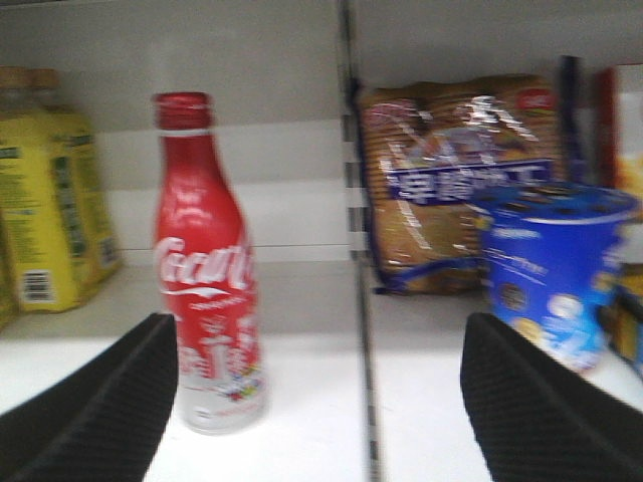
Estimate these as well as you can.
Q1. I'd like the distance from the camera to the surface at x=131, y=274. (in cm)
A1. 53.7 centimeters.

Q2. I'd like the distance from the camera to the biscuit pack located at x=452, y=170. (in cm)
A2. 42.4 centimeters.

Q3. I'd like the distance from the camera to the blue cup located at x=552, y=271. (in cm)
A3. 29.0 centimeters.

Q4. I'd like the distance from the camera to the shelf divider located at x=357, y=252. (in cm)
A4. 54.9 centimeters.

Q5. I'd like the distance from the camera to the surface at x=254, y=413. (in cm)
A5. 28.9 centimeters.

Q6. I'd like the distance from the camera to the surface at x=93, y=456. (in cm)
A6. 7.7 centimeters.

